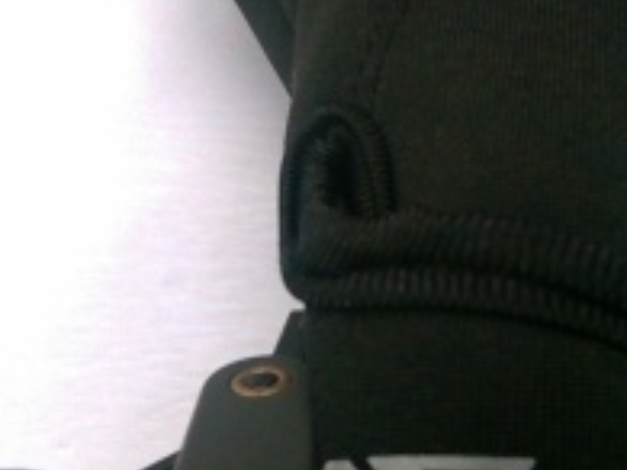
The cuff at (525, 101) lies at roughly seventy-two millimetres from the camera.
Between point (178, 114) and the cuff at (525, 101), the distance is one hundred four millimetres.
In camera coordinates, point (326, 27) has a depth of eighty-five millimetres.
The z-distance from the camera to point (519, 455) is sixty-one millimetres.
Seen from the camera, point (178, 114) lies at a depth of one hundred sixty-two millimetres.
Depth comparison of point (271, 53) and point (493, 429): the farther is point (271, 53).
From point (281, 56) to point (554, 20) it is seventy-one millimetres.
